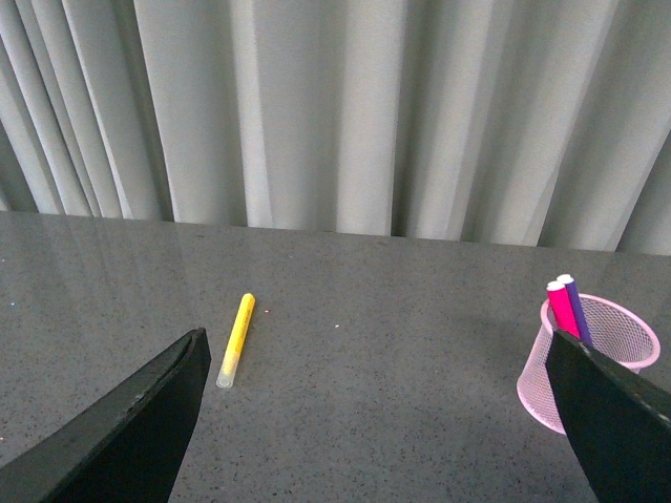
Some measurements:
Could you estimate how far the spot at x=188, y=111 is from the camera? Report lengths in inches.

Roughly 23.1 in.

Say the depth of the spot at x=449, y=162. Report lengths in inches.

Roughly 23.6 in.

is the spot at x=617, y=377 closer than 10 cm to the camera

Yep.

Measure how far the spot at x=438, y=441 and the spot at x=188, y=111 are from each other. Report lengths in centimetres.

Roughly 51.7 cm.

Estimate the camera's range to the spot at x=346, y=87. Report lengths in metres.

Roughly 0.569 m.

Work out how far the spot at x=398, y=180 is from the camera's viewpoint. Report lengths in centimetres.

Roughly 64.7 cm.

